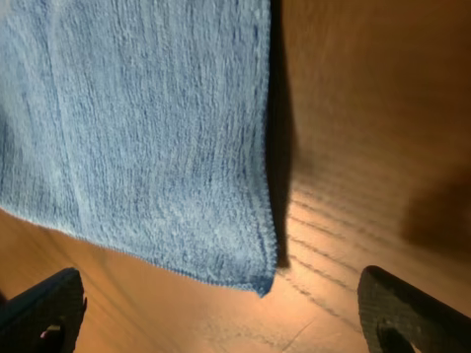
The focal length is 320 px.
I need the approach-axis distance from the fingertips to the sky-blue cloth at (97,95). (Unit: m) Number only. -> 0.104
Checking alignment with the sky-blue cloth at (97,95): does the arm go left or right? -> left
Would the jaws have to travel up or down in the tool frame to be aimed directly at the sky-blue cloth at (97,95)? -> up
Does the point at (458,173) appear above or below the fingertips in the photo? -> above
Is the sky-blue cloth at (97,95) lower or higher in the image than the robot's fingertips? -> higher
